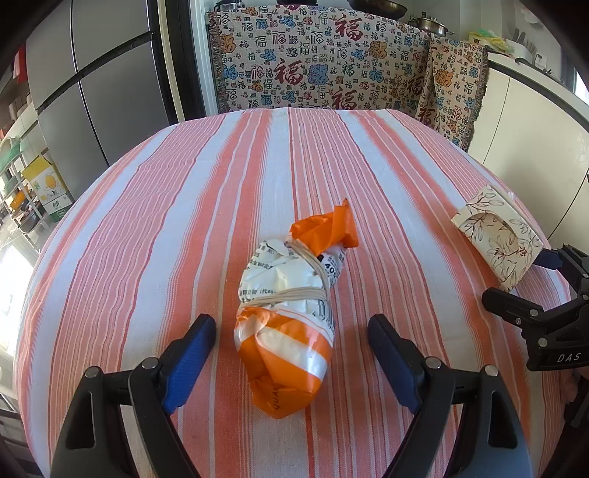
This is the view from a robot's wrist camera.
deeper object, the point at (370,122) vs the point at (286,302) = point at (370,122)
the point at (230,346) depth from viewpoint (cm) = 10.3
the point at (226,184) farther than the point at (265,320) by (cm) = 10.5
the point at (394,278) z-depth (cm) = 12.5
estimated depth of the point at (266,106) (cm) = 83.1
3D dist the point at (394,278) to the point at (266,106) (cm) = 98.0
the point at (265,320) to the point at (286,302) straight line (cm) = 1.0
